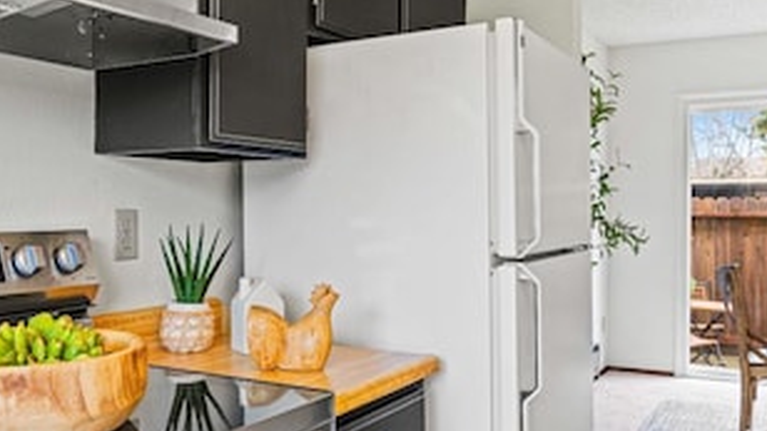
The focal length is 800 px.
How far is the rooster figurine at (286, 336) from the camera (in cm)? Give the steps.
Endpoints: (247, 327), (332, 327)
Actual size ≈ 17.5 cm
Size in the image = 332 - 247 = 85 px
Depth = focal length × actual size / size in the image = 800 × 17.5 / 85 = 164.7 cm
